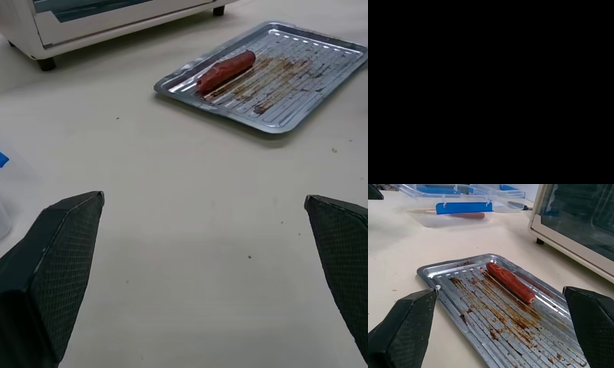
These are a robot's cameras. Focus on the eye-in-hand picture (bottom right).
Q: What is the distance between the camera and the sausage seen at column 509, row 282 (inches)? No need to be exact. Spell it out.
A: Ten inches.
